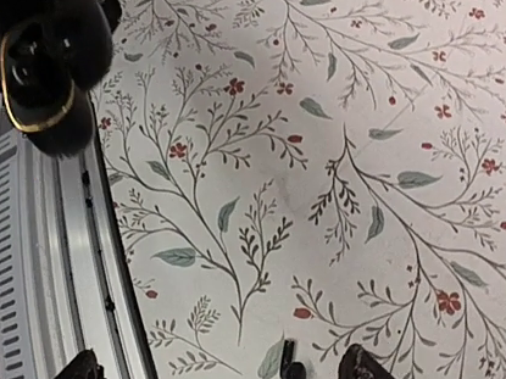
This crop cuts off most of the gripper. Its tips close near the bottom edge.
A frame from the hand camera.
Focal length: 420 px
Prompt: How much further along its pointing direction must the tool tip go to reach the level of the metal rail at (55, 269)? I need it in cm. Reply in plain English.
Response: Only counting the approach direction, the metal rail at (55, 269) is forward of the fingertip plane by 18.1 centimetres.

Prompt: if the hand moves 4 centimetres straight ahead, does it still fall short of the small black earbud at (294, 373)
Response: yes

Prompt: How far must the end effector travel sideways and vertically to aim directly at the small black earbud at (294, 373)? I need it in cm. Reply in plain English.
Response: To face the small black earbud at (294, 373) head-on, the hand should translate 4.5 centimetres to the right and 11.5 centimetres down.

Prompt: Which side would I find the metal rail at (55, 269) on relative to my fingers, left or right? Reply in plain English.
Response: To grasp the metal rail at (55, 269), the jaws have to slide left.

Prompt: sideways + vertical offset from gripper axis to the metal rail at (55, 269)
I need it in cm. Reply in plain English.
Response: In the gripper's own frame, pointing the fingers straight at the metal rail at (55, 269) calls for a shift of 12.8 centimetres to the left and 12.8 centimetres down.

